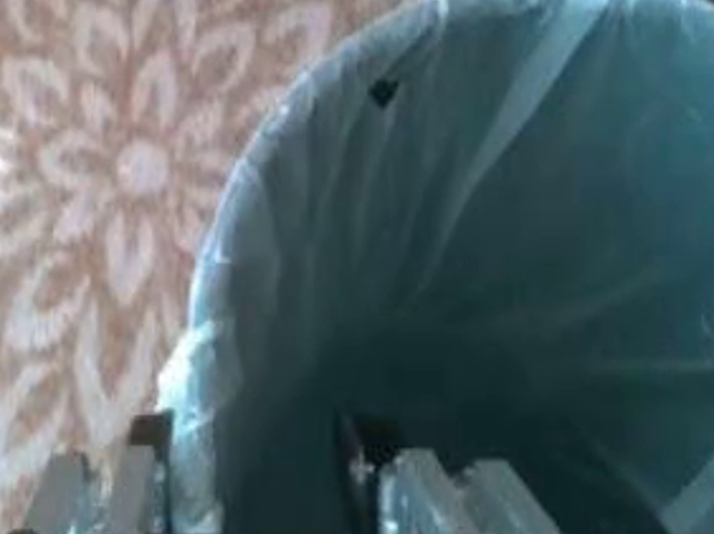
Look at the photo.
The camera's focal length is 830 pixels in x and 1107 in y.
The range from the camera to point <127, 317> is 0.489 m.
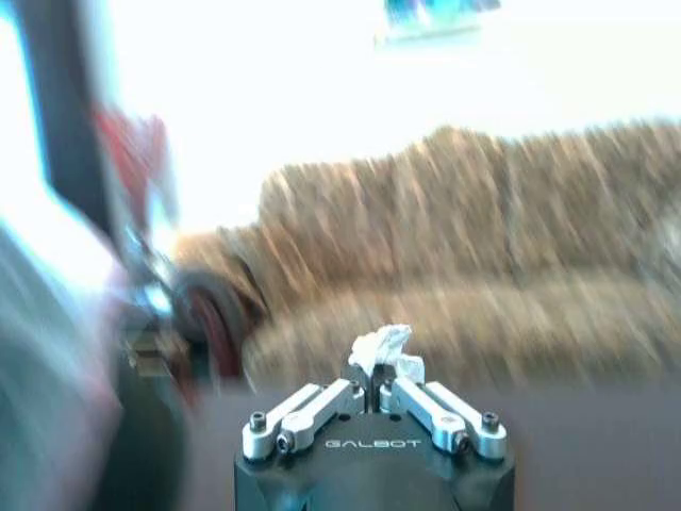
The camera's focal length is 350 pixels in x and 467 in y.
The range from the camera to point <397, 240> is 1.489 m.
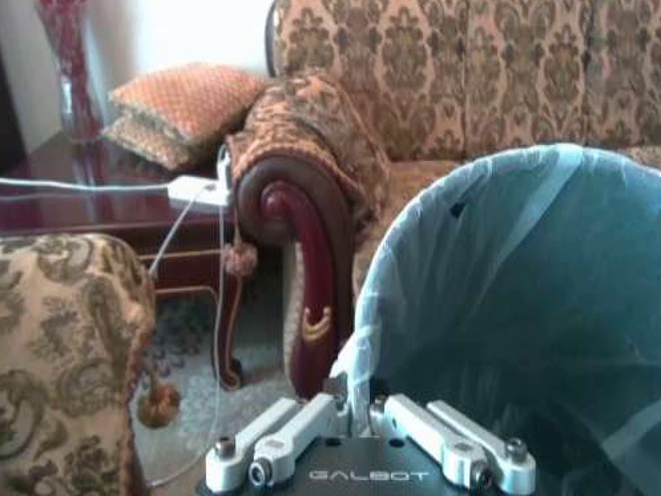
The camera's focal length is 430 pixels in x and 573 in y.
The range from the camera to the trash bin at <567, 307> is 0.255 m.
